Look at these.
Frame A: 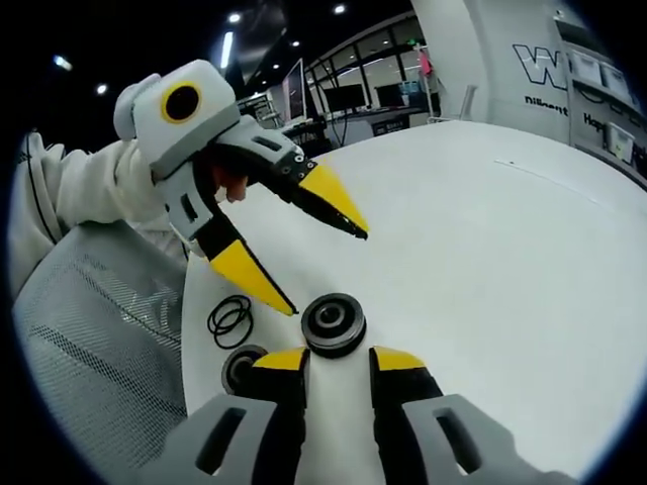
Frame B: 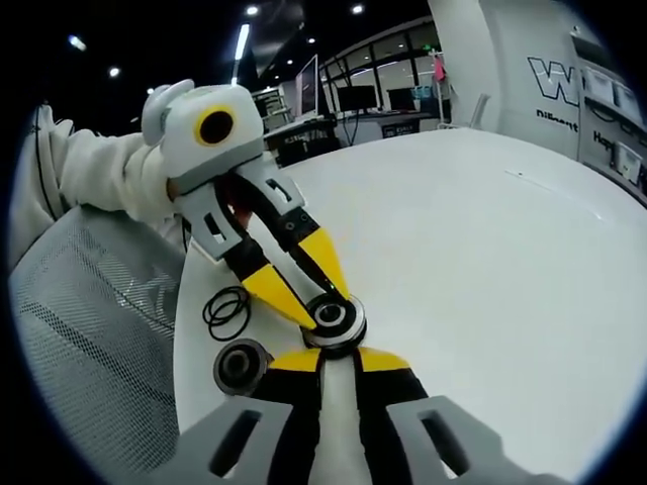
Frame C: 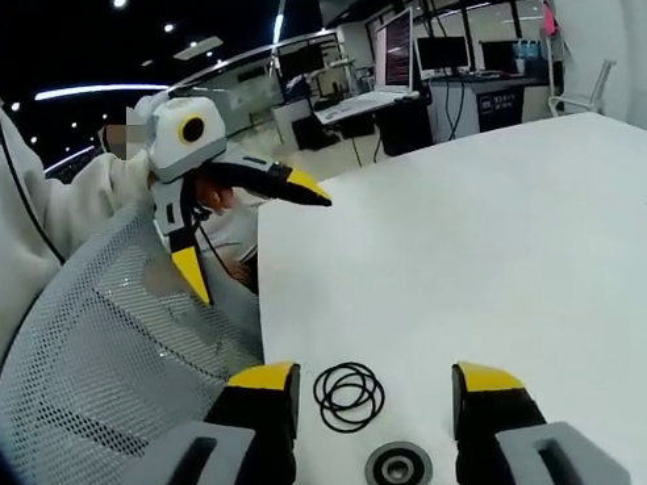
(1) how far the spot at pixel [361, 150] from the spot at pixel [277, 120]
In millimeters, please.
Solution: about 1356 mm
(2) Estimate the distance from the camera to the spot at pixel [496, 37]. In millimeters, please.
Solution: about 2372 mm
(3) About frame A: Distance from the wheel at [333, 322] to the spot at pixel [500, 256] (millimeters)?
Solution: about 153 mm
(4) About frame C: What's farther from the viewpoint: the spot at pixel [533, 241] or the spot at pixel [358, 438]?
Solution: the spot at pixel [533, 241]
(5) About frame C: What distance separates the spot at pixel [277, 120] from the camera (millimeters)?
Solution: about 3600 mm
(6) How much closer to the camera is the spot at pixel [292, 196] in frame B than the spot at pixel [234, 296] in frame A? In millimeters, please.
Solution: 53 mm
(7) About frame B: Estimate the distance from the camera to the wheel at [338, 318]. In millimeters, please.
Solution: about 122 mm
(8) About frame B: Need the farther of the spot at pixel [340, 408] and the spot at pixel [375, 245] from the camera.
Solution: the spot at pixel [375, 245]
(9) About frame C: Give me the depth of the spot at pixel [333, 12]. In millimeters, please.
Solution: about 670 mm
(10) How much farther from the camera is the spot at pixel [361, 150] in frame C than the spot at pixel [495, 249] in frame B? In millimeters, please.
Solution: 2931 mm
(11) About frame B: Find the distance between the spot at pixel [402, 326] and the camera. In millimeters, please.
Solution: about 128 mm
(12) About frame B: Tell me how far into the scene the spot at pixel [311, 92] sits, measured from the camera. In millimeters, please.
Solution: about 612 mm
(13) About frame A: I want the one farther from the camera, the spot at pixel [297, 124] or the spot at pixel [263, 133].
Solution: the spot at pixel [297, 124]
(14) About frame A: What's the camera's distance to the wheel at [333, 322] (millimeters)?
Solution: about 126 mm
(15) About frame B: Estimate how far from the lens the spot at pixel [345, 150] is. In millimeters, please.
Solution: about 593 mm
